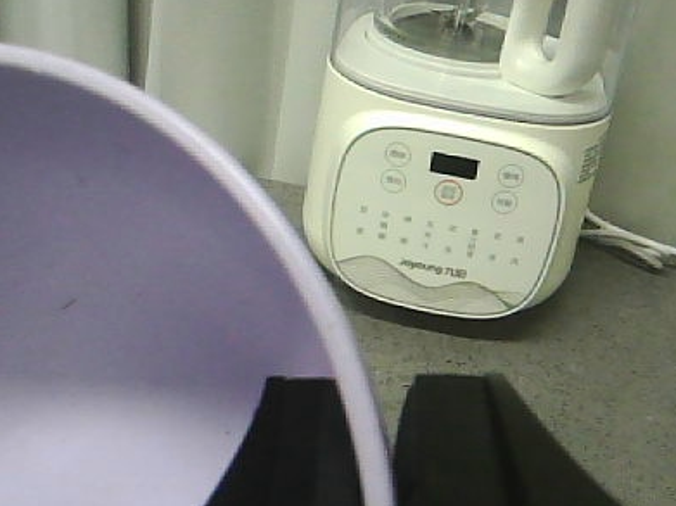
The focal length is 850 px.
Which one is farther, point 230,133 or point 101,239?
point 230,133

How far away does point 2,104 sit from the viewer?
13.0 cm

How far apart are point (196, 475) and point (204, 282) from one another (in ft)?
0.126

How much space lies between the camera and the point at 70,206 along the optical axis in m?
0.150

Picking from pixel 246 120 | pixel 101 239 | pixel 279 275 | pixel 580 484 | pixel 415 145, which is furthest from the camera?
pixel 246 120

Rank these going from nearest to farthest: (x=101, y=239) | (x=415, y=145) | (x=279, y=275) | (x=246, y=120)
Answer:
(x=279, y=275)
(x=101, y=239)
(x=415, y=145)
(x=246, y=120)

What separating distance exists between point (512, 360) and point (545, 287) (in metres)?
0.055

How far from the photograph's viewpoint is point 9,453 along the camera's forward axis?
0.174 meters

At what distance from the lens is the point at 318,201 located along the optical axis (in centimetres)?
58.8

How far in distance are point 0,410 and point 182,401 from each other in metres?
0.038

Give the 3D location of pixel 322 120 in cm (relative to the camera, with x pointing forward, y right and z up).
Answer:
(58.3, -1.1, 9.1)

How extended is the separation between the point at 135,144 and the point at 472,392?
6.1 centimetres

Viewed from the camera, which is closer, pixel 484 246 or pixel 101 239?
pixel 101 239

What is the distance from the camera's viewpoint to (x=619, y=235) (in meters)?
0.719

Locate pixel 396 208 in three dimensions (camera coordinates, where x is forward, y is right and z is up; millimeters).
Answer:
(557, 38, 29)

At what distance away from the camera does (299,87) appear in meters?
0.731

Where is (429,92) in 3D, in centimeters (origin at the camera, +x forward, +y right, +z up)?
(53.0, 5.7, 10.1)

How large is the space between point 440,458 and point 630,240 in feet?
2.156

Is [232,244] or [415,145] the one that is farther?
[415,145]

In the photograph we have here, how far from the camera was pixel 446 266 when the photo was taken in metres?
0.569

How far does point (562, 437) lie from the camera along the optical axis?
52.6 centimetres

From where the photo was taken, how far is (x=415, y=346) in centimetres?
59.0

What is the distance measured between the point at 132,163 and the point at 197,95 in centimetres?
63.7
